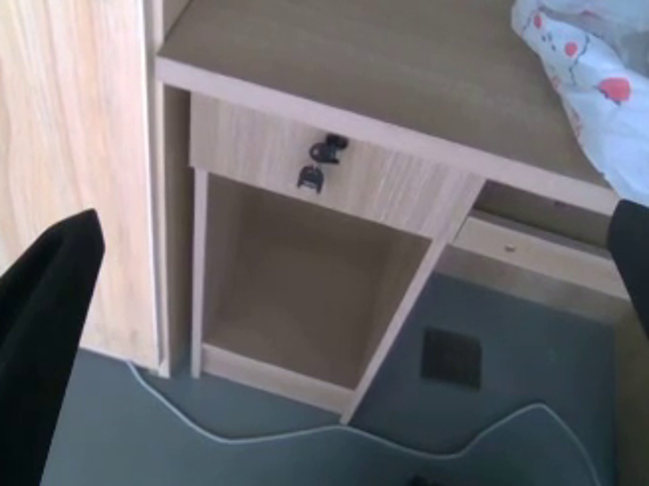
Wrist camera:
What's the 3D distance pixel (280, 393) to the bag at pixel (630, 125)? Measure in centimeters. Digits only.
72.8
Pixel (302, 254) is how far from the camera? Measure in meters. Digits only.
1.159
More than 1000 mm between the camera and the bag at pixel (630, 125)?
No
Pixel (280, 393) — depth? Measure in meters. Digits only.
1.094
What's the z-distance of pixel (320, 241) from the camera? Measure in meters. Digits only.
1.185
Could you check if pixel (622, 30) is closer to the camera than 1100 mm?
Yes
